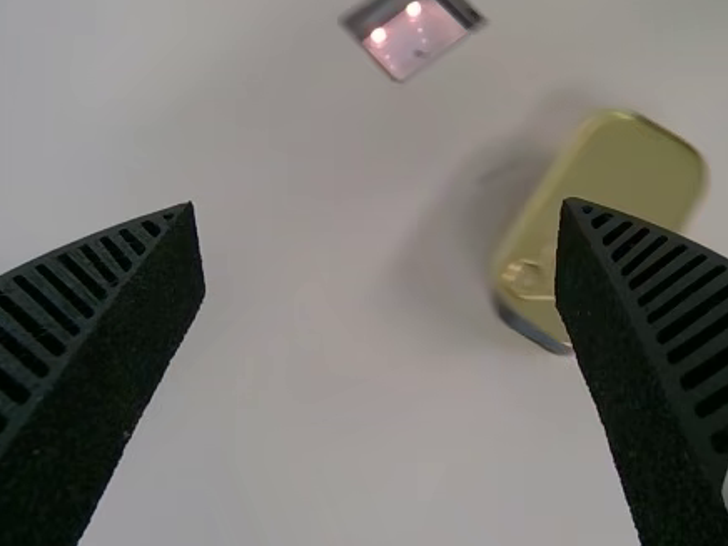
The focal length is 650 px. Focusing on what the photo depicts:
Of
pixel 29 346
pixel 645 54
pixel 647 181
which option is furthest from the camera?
pixel 645 54

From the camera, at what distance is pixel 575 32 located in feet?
1.09

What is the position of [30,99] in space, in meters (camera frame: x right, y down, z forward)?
(-0.178, -0.094, 0.355)

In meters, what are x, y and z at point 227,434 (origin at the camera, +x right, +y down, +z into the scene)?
(-0.060, 0.071, 0.303)

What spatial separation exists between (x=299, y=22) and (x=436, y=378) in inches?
8.02

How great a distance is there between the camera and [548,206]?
279 millimetres

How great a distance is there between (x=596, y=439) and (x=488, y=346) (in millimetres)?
62

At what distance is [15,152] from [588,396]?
0.31m

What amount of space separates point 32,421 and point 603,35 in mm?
332

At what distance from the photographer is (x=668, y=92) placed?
1.048 ft

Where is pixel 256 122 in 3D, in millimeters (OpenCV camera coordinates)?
(-56, -78, 339)

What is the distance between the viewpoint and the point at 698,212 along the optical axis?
303mm

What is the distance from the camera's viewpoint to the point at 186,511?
0.30m

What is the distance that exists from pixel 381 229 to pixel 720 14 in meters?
0.22

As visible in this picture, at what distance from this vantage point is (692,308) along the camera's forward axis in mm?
93

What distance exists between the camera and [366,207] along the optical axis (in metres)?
0.32

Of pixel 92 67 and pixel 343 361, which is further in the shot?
pixel 92 67

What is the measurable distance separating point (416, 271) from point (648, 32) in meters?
0.18

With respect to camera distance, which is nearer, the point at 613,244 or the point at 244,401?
the point at 613,244

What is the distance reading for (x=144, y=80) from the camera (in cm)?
35.1

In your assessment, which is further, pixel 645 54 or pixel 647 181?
pixel 645 54

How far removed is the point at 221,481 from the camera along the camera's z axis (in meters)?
0.30

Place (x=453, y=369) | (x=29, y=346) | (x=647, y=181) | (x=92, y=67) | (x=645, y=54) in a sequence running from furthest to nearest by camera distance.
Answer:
(x=92, y=67)
(x=645, y=54)
(x=453, y=369)
(x=647, y=181)
(x=29, y=346)
